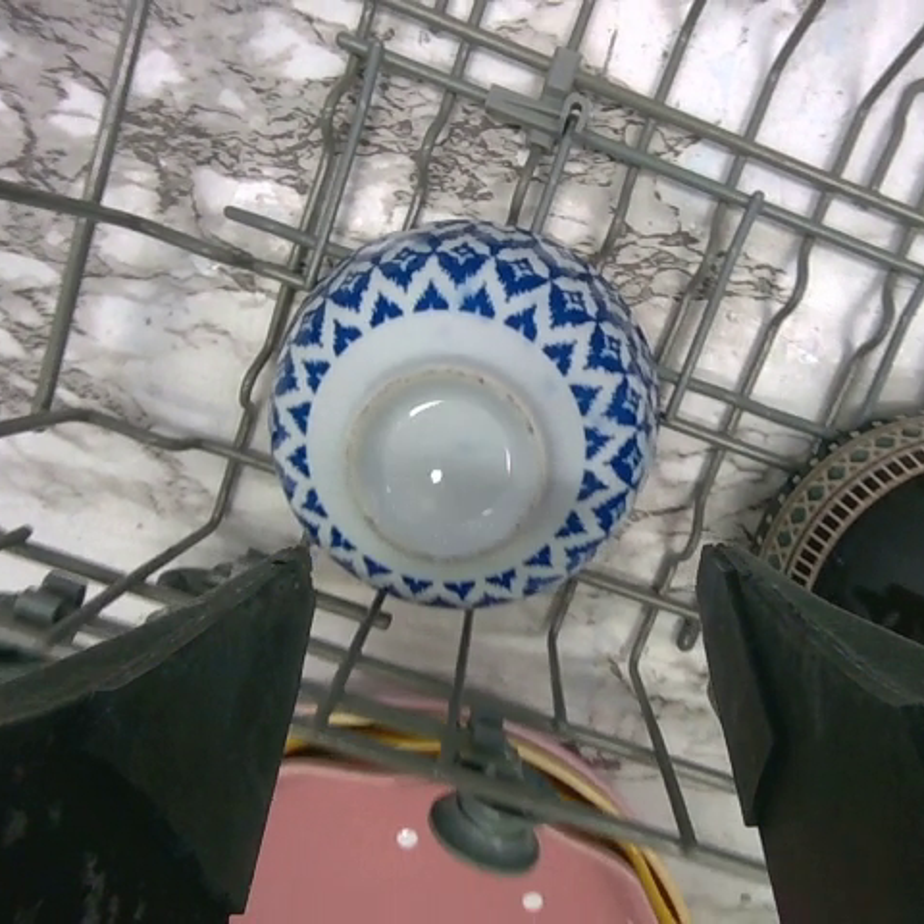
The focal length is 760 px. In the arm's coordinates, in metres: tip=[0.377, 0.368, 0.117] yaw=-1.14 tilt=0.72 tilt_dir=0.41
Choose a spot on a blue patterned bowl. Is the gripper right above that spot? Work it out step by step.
Blue patterned bowl: at (466, 389)
Going straight down, the gripper lands at: (513, 525)
Error right in the image ~ -0.010 m
Error up in the image ~ 0.033 m
Image right, in the arm's axes = (cos(yaw), sin(yaw)) = (cos(-1.14), sin(-1.14)) = (0.418, -0.909)
Image up, in the arm's axes = (-sin(yaw), cos(yaw)) = (0.909, 0.418)
Move = error right * image right + error up * image up = -0.010 * (0.418, -0.909) + 0.033 * (0.909, 0.418) = (0.026, 0.023) m
New position = tip + move = (0.377, 0.368) + (0.026, 0.023) = (0.403, 0.391) m
Distance to move = sqrt(0.026**2 + 0.023**2) = 0.035 m
Lined up (within 0.02 m)? 0.035 >= 0.02, so no
